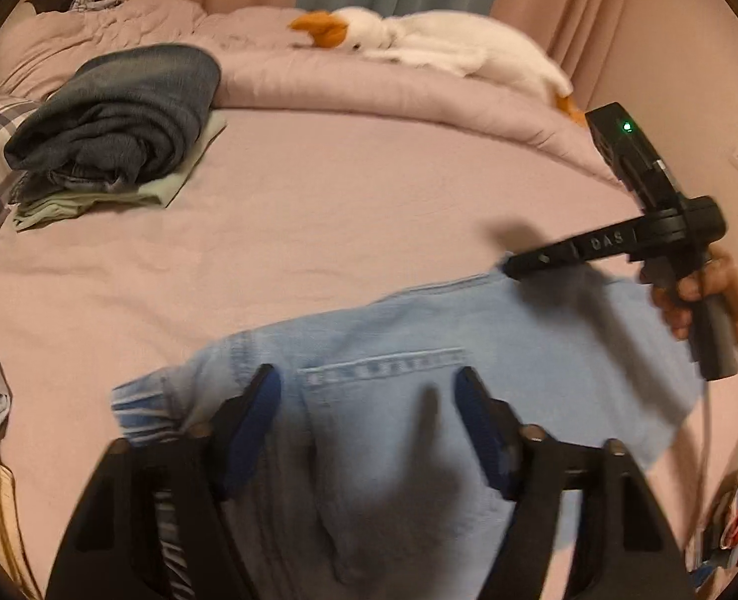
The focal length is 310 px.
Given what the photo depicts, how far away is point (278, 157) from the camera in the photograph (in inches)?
10.78

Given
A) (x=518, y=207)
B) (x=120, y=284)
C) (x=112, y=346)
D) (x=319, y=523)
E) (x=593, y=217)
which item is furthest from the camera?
(x=593, y=217)

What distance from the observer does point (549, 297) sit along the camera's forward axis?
0.208 meters

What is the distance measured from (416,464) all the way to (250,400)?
0.251ft

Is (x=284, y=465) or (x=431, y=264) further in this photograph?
(x=431, y=264)

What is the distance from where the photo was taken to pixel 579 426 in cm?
15.5

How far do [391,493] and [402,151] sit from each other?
335 millimetres

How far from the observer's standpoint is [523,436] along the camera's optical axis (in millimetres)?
70

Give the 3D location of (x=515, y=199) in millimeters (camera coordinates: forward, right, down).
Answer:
(319, 173, -117)

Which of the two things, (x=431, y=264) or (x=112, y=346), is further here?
(x=431, y=264)

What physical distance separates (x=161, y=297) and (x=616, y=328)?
35.6cm

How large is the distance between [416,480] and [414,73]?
0.496 meters

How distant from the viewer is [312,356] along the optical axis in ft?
0.449

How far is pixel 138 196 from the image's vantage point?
0.185 m

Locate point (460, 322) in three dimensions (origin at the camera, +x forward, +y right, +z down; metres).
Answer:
(0.180, 0.056, 0.014)

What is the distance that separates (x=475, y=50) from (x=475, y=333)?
24.59 inches

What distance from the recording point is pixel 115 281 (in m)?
0.154

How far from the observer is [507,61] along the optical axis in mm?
466

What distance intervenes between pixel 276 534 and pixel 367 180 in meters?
0.275

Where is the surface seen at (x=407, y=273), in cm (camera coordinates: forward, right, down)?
(20.8, 2.6, -1.8)

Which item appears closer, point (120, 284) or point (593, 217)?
point (120, 284)

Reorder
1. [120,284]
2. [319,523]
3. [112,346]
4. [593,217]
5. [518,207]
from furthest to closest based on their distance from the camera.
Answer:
[593,217], [518,207], [120,284], [112,346], [319,523]

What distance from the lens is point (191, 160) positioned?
225mm
